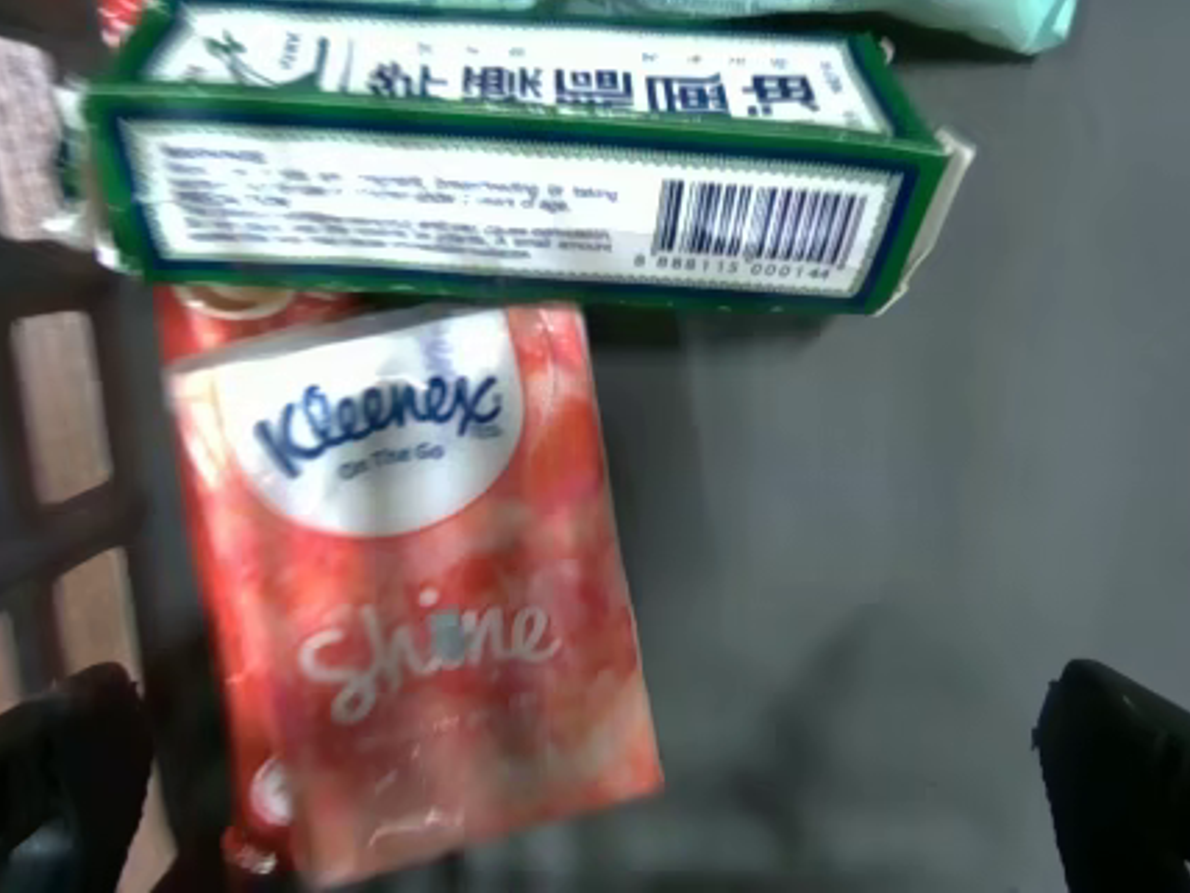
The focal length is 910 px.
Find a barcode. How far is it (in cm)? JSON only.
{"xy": [724, 221], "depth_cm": 10.6}
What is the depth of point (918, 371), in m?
0.143
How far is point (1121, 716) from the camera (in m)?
0.082
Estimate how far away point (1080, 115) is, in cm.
13.5
